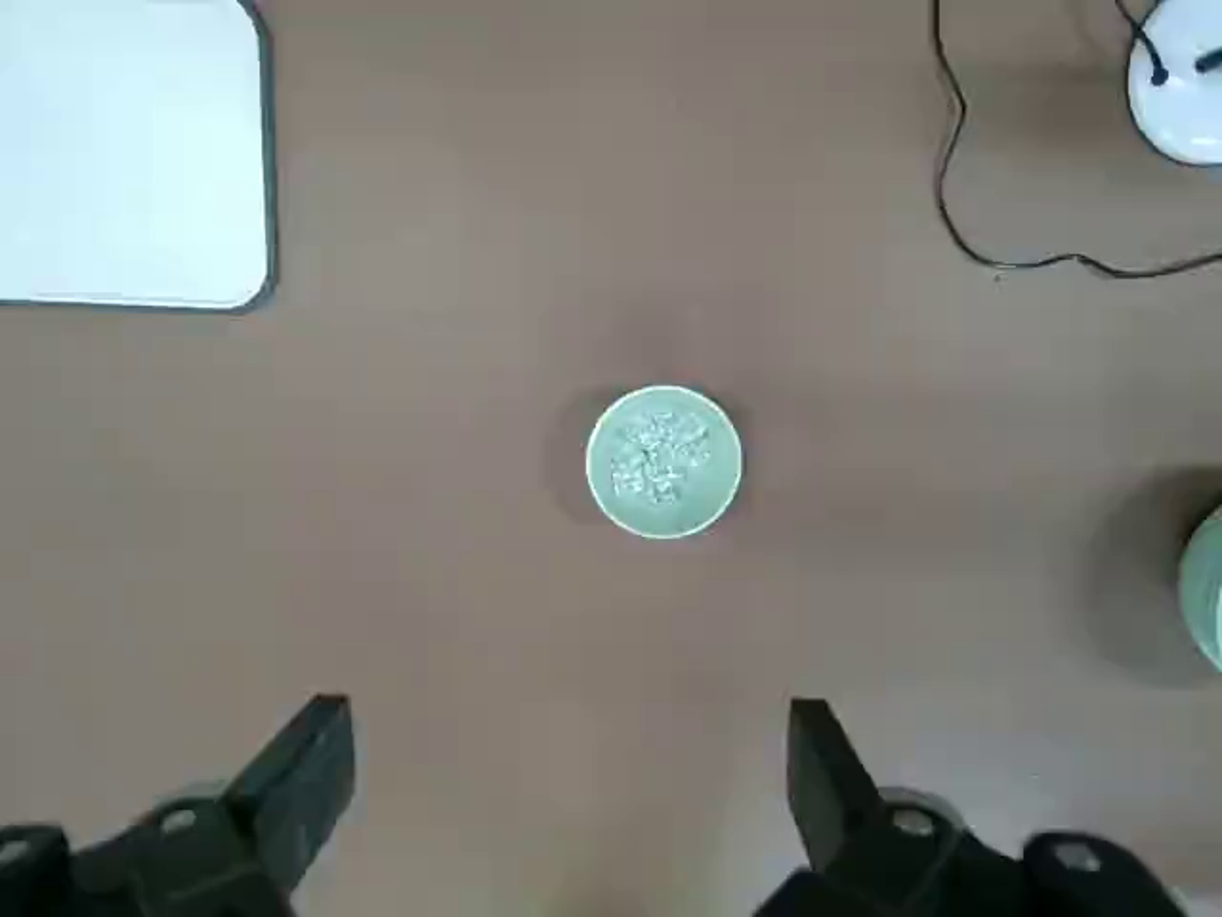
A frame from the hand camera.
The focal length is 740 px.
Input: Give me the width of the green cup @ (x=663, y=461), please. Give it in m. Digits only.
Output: 0.123
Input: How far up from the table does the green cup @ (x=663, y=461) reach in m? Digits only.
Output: 0.035
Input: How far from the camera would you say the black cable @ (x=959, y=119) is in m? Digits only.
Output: 0.575
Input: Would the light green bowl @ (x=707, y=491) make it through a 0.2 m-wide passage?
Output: yes
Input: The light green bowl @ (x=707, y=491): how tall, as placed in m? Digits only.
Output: 0.037
